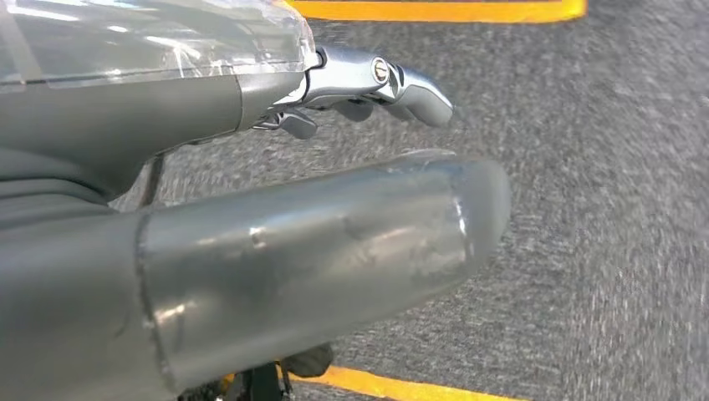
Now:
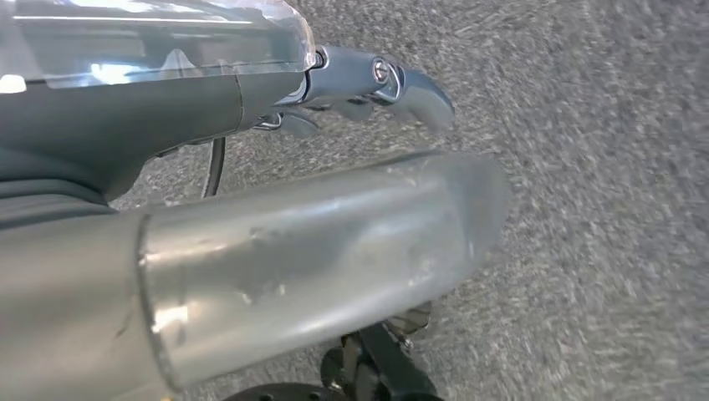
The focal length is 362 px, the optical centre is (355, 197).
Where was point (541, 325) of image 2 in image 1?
out of view
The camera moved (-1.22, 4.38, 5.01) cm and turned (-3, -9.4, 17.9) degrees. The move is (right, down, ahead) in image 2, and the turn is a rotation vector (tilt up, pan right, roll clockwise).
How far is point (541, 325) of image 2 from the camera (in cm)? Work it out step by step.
Same point in image 1: out of view, so can't triangulate
Depth ~ 19.2 cm
